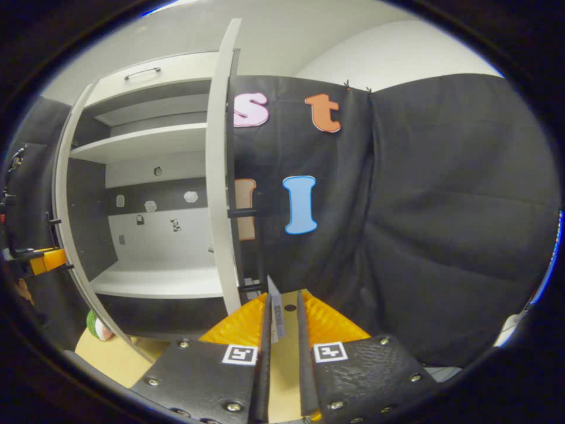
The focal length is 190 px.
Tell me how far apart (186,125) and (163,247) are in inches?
11.15

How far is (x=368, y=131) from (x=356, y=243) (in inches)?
16.51

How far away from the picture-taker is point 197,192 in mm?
356

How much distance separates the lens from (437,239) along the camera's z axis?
1.138ft

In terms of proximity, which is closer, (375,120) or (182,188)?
(182,188)

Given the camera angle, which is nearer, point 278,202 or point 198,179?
point 198,179

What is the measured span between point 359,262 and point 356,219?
175 mm

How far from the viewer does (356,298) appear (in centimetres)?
60.1

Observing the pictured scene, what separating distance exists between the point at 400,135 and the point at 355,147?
0.153 metres

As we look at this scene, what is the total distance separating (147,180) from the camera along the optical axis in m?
0.310

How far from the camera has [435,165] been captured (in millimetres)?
351

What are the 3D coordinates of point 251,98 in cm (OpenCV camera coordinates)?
(-9.0, -38.3, 45.8)

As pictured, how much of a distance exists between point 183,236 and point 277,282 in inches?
12.65

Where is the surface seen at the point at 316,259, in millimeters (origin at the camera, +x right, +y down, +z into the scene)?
(102, 163, 544)

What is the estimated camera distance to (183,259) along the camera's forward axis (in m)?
0.360

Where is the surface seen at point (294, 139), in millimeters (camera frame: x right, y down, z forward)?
(34, -232, 495)

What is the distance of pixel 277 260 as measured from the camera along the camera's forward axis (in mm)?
524

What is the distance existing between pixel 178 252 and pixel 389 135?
0.678m

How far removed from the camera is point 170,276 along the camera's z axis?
0.294 m

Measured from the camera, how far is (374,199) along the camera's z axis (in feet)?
1.743
